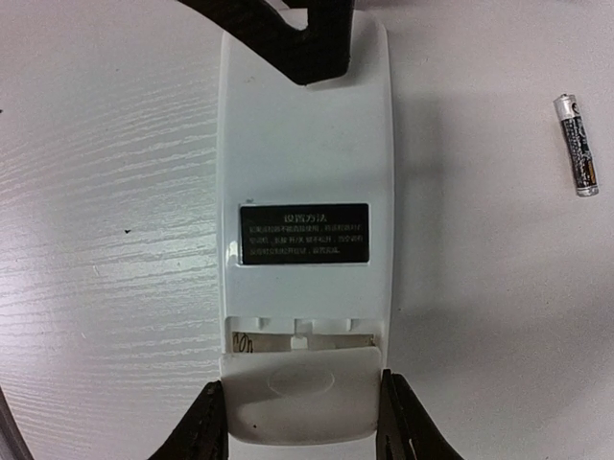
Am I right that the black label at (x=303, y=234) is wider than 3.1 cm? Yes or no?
no
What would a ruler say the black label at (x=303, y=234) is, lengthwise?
3.7 cm
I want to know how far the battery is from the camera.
9.6 cm
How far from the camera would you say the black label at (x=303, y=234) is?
9.4 cm
